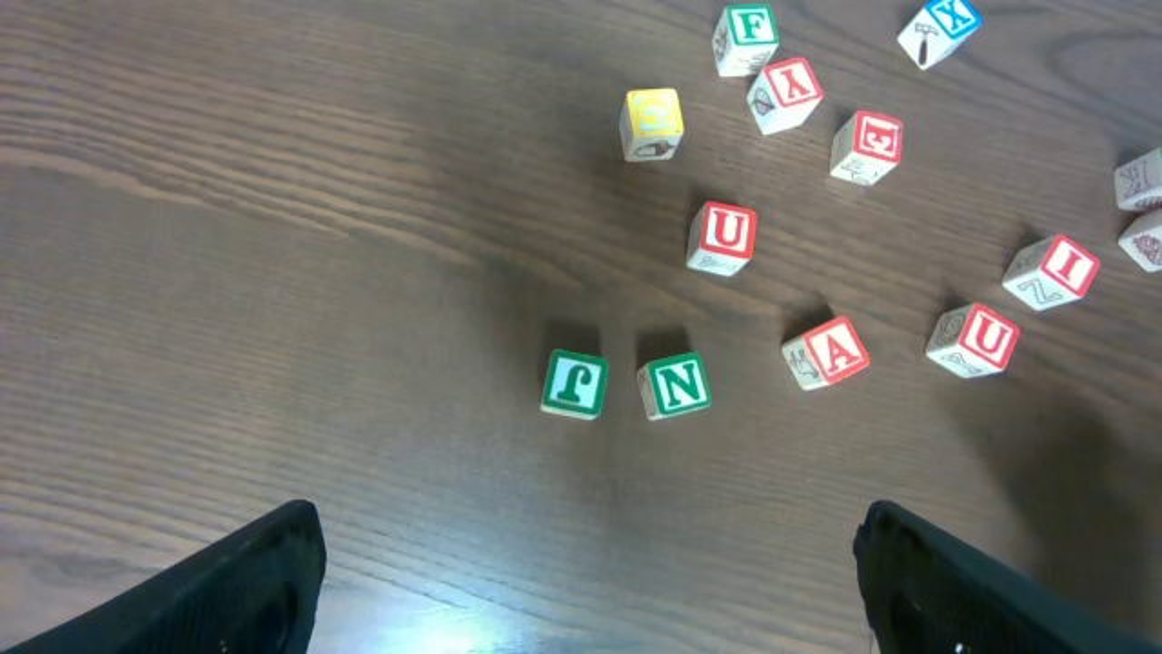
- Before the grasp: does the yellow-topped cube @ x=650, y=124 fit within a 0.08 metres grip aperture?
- Yes
